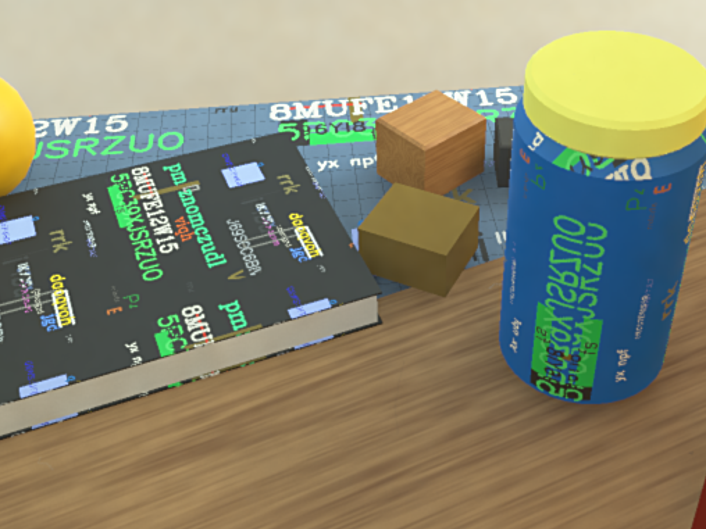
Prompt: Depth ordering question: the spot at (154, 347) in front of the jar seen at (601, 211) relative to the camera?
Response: No

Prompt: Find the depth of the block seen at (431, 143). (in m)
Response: ~0.493 meters

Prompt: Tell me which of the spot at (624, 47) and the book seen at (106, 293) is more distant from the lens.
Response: The book seen at (106, 293)

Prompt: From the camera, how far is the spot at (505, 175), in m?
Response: ~0.518 meters

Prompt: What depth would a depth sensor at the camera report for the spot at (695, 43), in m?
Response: ~0.746 meters

